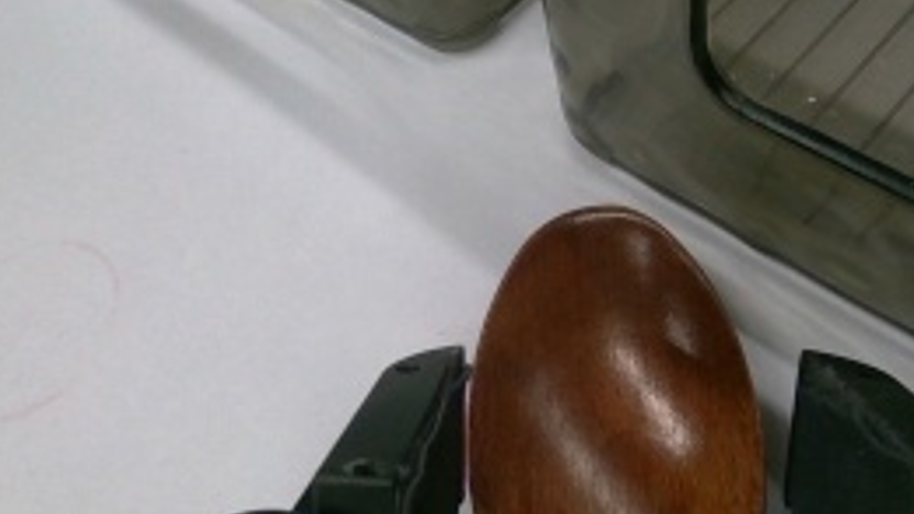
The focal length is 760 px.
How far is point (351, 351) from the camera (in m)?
0.13
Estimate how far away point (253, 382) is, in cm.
13.3
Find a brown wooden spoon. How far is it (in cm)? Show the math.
Position in the image: (618, 456)
Edge pixels: (471, 487), (765, 487)
Apparent size = 765 - 471 = 294 px
Real size ~ 3.5 cm
Distance = focal length * real size / apparent size = 760 * 3.5 / 294 = 9.0 cm
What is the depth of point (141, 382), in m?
0.14
